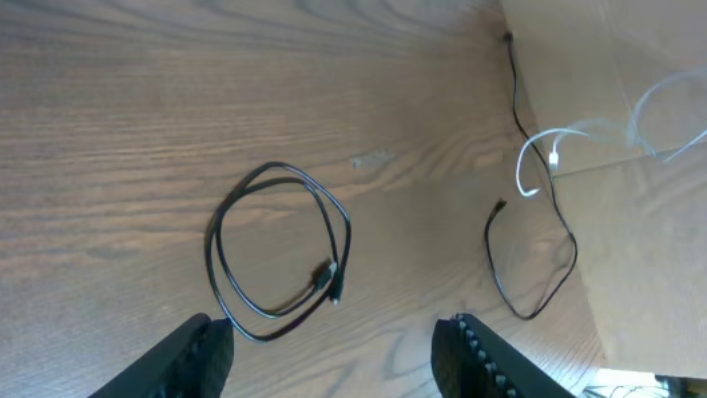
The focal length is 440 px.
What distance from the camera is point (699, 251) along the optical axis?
0.77m

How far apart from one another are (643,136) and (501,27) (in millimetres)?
342

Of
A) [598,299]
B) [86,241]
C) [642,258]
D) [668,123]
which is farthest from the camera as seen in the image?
[598,299]

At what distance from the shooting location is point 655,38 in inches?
29.56

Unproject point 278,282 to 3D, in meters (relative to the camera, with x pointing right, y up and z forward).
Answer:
(-0.079, -0.087, 0.453)

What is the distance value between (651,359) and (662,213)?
287 millimetres

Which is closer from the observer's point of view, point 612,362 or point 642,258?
point 642,258

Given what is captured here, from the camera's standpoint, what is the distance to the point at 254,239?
0.44m

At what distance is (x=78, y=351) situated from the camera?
32.8cm

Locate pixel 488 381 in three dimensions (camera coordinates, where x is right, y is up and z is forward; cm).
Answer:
(2.3, -3.2, 7.7)

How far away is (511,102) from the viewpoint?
864 millimetres

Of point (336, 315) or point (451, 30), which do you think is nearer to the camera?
point (336, 315)

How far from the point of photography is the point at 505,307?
2.347 ft

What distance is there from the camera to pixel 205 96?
1.429ft

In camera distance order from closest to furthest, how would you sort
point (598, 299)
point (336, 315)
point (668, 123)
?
point (336, 315) < point (668, 123) < point (598, 299)

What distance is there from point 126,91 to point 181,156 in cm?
7.6

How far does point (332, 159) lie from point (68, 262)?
29.8 cm

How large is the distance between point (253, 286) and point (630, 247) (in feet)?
2.44

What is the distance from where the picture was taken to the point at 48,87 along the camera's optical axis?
343 mm

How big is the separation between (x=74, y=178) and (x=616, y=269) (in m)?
0.91

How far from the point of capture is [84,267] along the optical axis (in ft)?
1.11

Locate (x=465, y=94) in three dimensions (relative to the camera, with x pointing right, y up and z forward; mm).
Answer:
(194, 183, 759)
